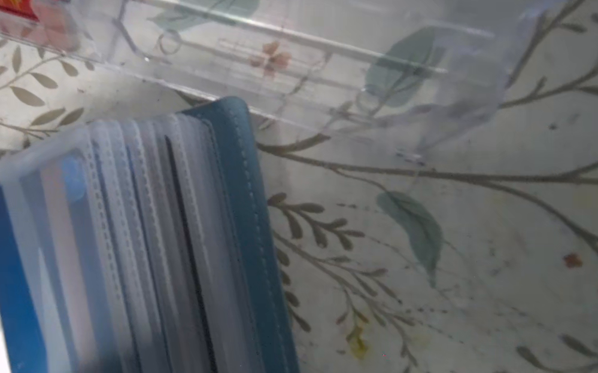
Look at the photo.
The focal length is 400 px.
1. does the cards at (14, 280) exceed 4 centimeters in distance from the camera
Yes
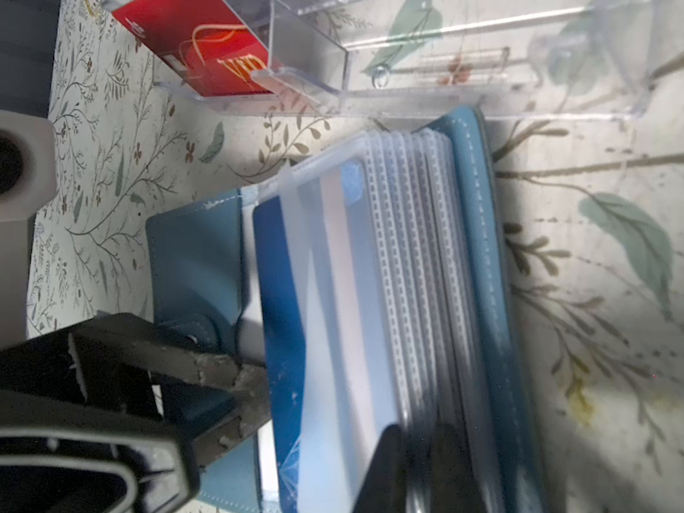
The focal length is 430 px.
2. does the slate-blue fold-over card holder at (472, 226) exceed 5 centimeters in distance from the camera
Yes
